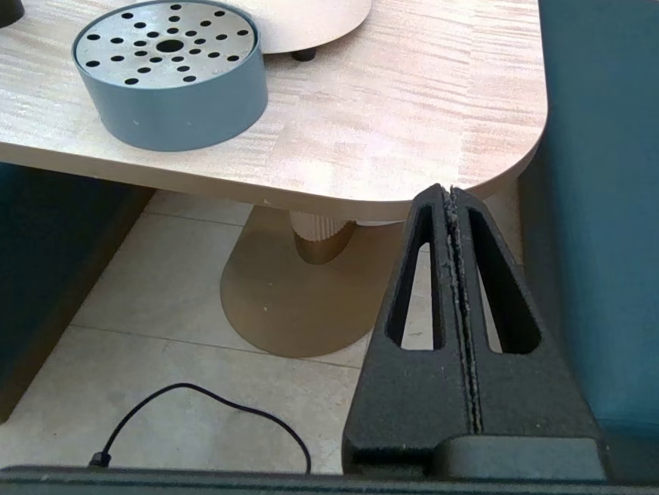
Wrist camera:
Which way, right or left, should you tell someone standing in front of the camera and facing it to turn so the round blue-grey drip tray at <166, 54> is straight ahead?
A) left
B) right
B
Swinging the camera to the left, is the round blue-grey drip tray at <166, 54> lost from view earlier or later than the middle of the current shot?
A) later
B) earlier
A
